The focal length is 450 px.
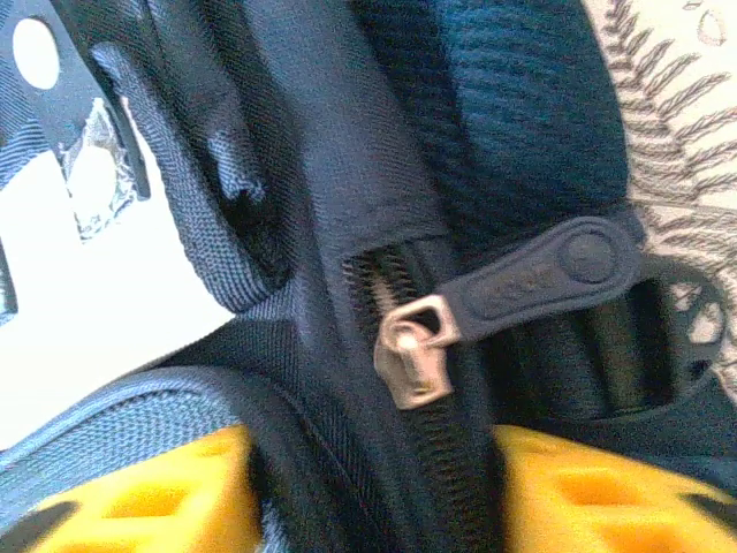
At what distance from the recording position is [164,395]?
8.5cm

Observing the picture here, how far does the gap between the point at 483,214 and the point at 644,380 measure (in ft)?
0.145

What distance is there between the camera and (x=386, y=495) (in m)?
0.075

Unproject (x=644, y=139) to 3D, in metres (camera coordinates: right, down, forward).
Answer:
(0.063, -0.031, 0.102)

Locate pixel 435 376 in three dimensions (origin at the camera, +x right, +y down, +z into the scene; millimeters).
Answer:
(11, 17, 75)

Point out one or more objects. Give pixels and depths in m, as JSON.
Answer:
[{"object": "far-end zipper", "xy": [411, 350], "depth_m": 0.075}]

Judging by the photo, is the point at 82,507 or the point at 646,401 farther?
the point at 646,401

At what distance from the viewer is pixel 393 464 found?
0.075 m

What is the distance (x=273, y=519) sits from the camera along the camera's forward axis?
0.246 feet

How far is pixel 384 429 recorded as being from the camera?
0.075 m

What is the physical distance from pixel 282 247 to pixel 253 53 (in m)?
0.037

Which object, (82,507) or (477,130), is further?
(477,130)

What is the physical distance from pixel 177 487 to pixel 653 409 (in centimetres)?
8.5

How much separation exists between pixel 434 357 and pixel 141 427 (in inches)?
2.28

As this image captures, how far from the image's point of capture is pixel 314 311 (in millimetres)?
80

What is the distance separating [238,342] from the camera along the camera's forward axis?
3.57 inches

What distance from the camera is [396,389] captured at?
0.247 feet
